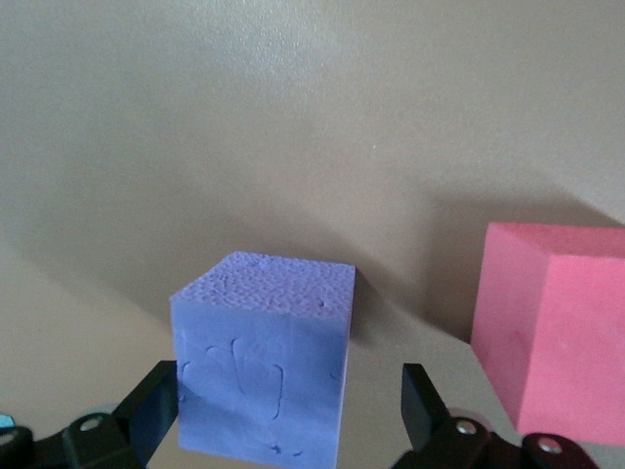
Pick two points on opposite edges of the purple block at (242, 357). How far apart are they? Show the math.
Real size ≈ 5.8 cm
Edge pixels: (175, 351), (345, 367)
Size in the image = √((345 - 175)² + (367 - 351)²) = 171 px
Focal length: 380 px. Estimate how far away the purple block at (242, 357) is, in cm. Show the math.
Depth = focal length × real size / size in the image = 380 × 5.8 / 171 = 12.9 cm
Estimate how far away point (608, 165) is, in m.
0.15
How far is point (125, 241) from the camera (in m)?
0.19
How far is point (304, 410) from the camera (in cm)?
12.6
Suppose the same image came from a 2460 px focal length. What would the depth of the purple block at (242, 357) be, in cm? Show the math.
Depth = focal length × real size / size in the image = 2460 × 5.8 / 171 = 83.4 cm
